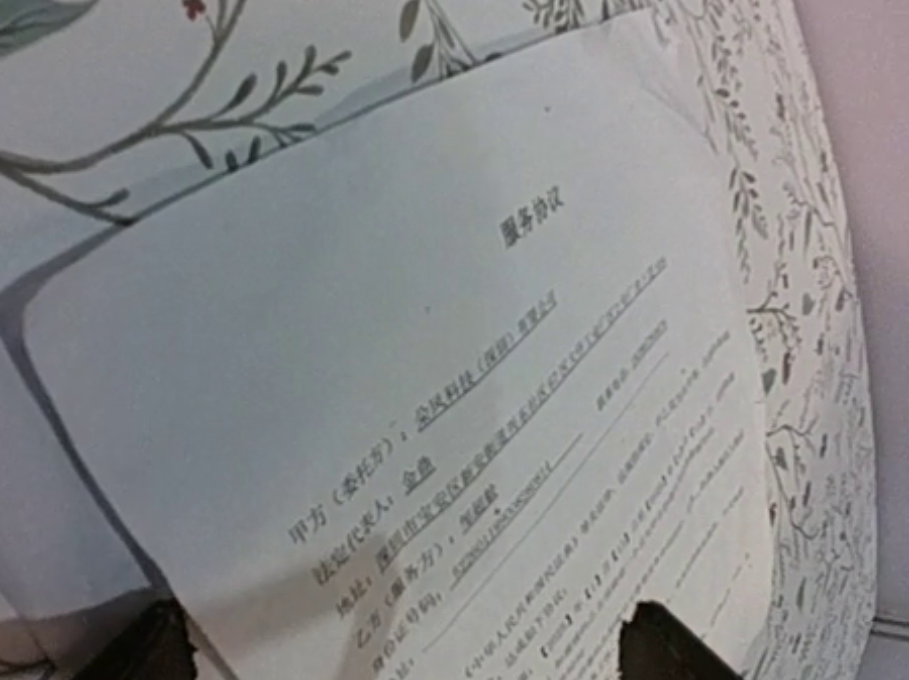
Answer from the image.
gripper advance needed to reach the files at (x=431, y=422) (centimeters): 4.7
